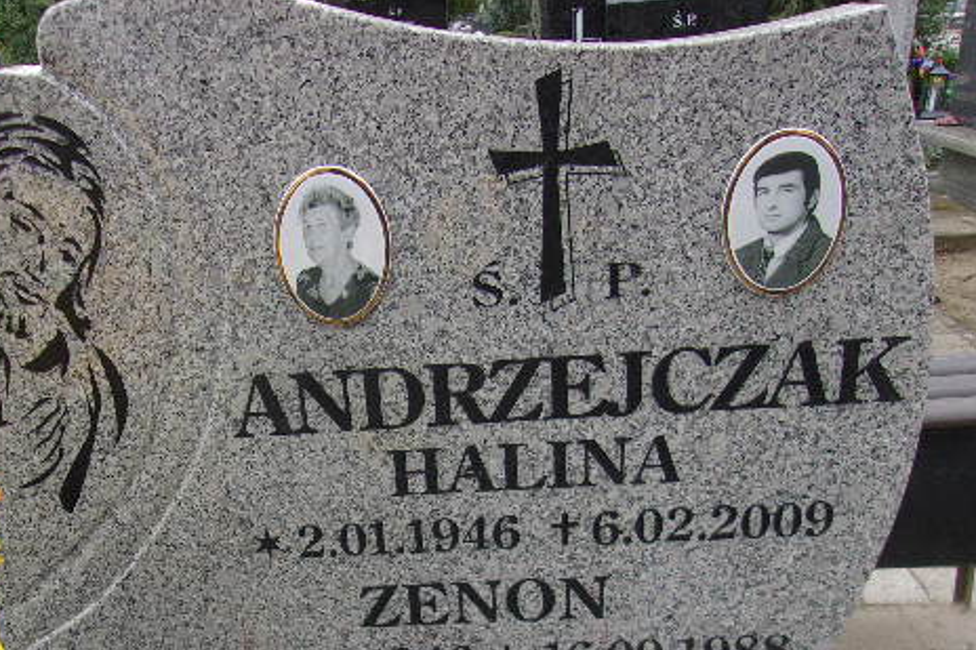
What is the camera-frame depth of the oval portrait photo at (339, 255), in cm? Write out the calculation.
Opposite edges: (331, 165), (331, 324)
Actual size parallel to the image plane: about 14.7 cm
Size in pixels = 324 - 165 = 159 px
Focal length: about 1050 px
Distance from the camera = focal length * actual size / size in pixels = 1050 * 14.7 / 159 = 97.1 cm
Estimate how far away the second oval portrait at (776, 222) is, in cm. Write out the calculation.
Opposite edges: (786, 130), (786, 293)
Actual size parallel to the image plane: about 14.4 cm
Size in pixels = 293 - 130 = 163 px
Distance from the camera = focal length * actual size / size in pixels = 1050 * 14.4 / 163 = 92.8 cm
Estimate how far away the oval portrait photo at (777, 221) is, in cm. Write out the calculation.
Opposite edges: (785, 130), (785, 293)
Actual size parallel to the image plane: about 14.4 cm
Size in pixels = 293 - 130 = 163 px
Distance from the camera = focal length * actual size / size in pixels = 1050 * 14.4 / 163 = 92.8 cm
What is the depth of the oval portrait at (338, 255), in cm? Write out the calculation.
Opposite edges: (331, 165), (331, 324)
Actual size parallel to the image plane: about 14.7 cm
Size in pixels = 324 - 165 = 159 px
Distance from the camera = focal length * actual size / size in pixels = 1050 * 14.7 / 159 = 97.1 cm
